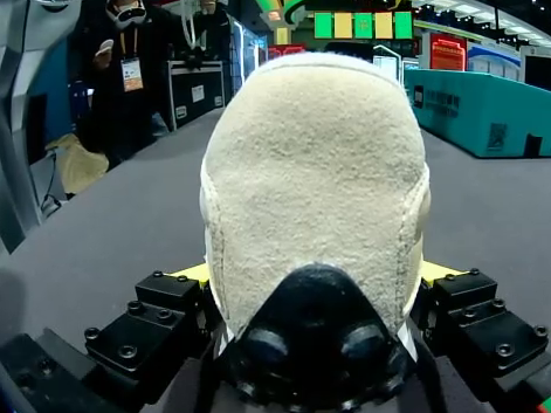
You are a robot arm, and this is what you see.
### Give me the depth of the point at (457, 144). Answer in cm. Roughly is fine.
About 35 centimeters.

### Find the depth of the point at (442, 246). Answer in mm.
Around 154 millimeters.

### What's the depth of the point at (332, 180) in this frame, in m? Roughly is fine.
0.06 meters or so.

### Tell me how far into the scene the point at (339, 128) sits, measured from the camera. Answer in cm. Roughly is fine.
Depth: 6 centimeters.

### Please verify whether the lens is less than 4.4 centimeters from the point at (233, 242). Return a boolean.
False

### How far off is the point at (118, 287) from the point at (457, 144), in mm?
I'd say 513 millimeters.

